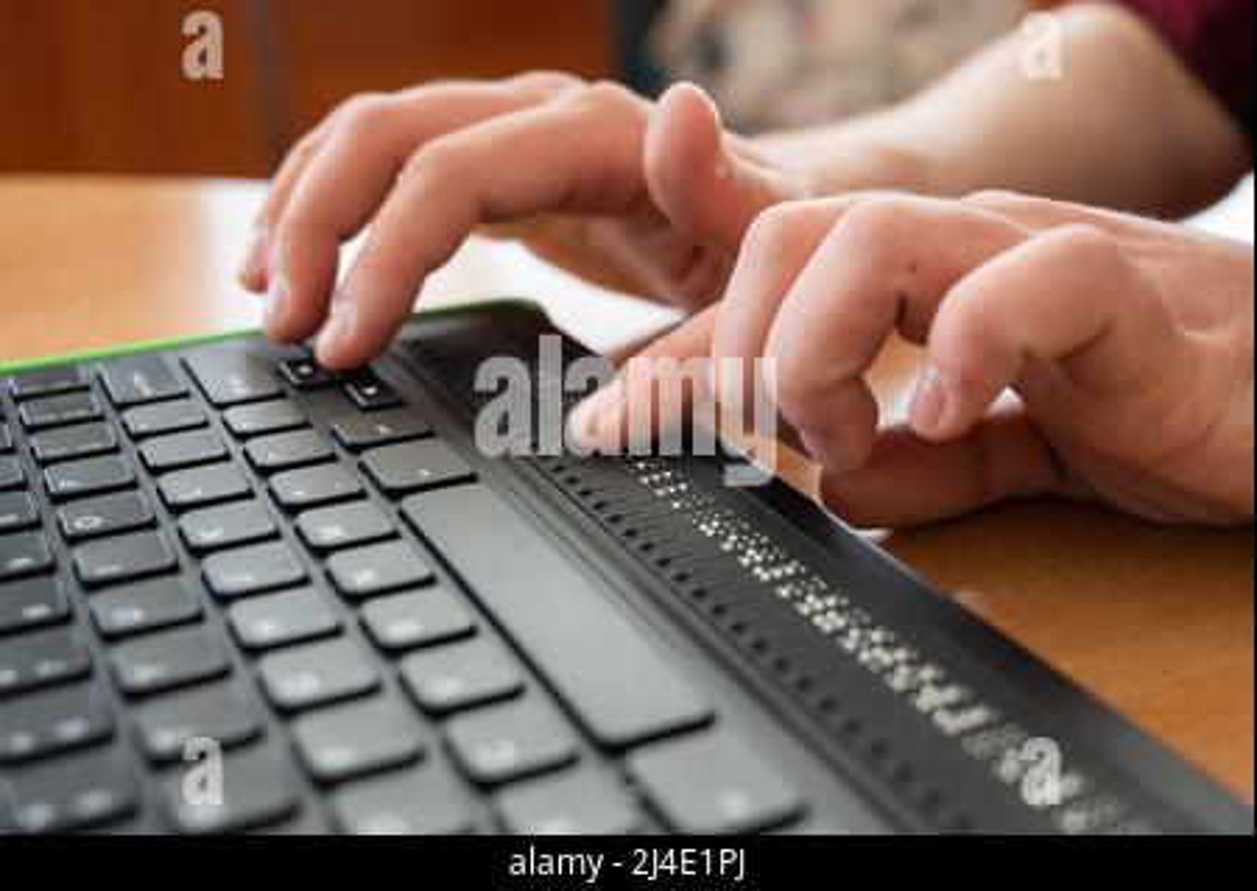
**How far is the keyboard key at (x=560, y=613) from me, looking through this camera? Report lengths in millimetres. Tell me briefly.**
Approximately 509 millimetres.

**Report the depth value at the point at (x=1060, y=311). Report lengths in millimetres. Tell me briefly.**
499 millimetres, roughly.

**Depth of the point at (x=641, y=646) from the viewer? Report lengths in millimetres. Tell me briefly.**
497 millimetres, roughly.

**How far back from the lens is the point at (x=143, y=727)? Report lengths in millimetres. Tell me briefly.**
Somewhere near 472 millimetres.

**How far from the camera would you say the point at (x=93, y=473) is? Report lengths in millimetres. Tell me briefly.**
585 millimetres, roughly.

